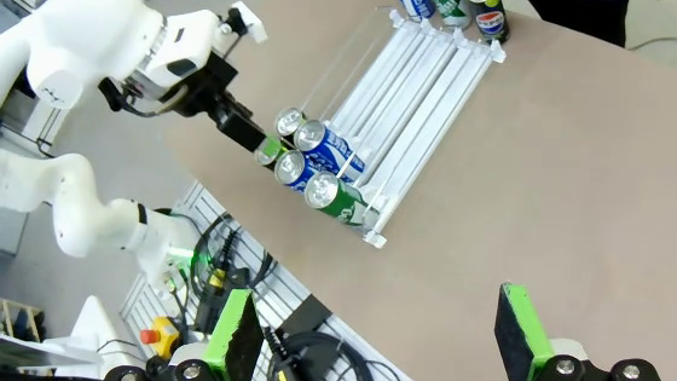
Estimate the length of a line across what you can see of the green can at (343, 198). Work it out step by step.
True size ≈ 4.6 cm
Edges: (335, 216), (350, 186)
Size in pixels = √((350 − 335)² + (216 − 186)²) = 34 px
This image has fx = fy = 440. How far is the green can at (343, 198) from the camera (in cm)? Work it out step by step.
Depth = focal length × true size ÷ size in pixels = 440 × 4.6 ÷ 34 = 59.5 cm
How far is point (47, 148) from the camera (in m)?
3.647
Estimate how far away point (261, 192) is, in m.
0.814
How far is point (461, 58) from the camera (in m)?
0.734
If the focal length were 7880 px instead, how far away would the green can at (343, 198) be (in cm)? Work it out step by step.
Depth = focal length × true size ÷ size in pixels = 7880 × 4.6 ÷ 34 = 1066.1 cm
